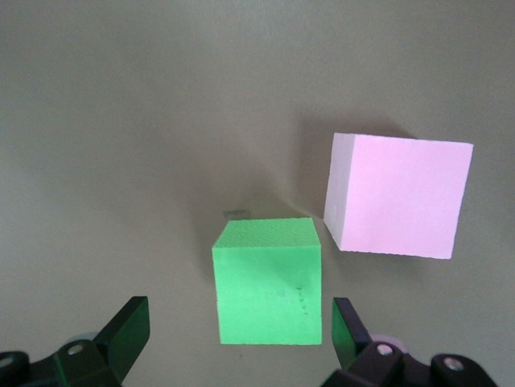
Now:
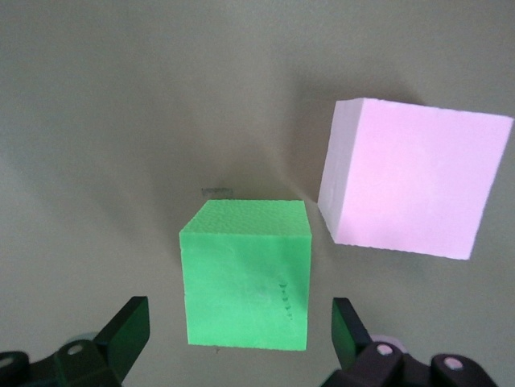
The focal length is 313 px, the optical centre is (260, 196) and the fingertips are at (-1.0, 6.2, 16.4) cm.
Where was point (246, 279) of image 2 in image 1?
[268, 285]
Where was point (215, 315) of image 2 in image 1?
[243, 317]
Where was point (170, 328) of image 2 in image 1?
[201, 330]
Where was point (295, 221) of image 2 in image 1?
[306, 234]
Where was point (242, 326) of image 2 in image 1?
[266, 325]
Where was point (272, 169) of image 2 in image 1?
[283, 192]
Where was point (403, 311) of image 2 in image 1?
[403, 309]
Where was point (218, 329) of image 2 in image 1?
[246, 329]
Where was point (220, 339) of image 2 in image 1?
[248, 338]
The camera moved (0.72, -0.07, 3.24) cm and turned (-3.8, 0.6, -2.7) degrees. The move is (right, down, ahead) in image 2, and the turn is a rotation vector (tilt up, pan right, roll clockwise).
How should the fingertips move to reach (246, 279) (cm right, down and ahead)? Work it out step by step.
Match in image 1: (268, 285)
Lens distortion: small
With the camera's turn undone = (268, 285) rotated by (3.8, -0.6, 2.7) degrees = (261, 263)
Shift in y = 263 - 279 = -16 px
Pixels from centre = 263 - 196 = 67 px
Depth = (focal length * move down - pixels from centre * move ahead) / shift = (313 * (-0.07) - 67 * 3.24) / (-16) = (-21.91 - 217.08) / (-16) = -238.99 / (-16) = 14.9 cm
Right of the camera = (x - centre x) * depth / focal length = (246 - 260) * 14.9 / 313 = -0.7 cm
Down from the camera = (y - centre y) * depth / focal length = (279 - 196) * 14.9 / 313 = 4.0 cm
From the fingertips = (right, down, depth) - fingertips = (-0.7, 4.0, 14.9) - (-1.0, 6.2, 16.4) = (0.3, -2.2, -1.5) cm
Between the fingers? no
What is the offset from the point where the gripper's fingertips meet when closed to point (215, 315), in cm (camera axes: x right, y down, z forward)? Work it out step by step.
Match in image 1: (243, 317)
Lens distortion: small
With the camera's turn undone = (243, 317) rotated by (3.8, -0.6, 2.7) degrees = (235, 293)
Shift in y = 293 - 315 = -22 px
Pixels from centre = 293 - 196 = 97 px
Depth = (focal length * move down - pixels from centre * move ahead) / shift = (313 * (-0.07) - 97 * 3.24) / (-22) = (-21.91 - 314.28) / (-22) = -336.19 / (-22) = 15.3 cm
Right of the camera = (x - centre x) * depth / focal length = (215 - 260) * 15.3 / 313 = -2.2 cm
Down from the camera = (y - centre y) * depth / focal length = (315 - 196) * 15.3 / 313 = 5.8 cm
From the fingertips = (right, down, depth) - fingertips = (-2.2, 5.8, 15.3) - (-1.0, 6.2, 16.4) = (-1.2, -0.4, -1.1) cm
Between the fingers? yes
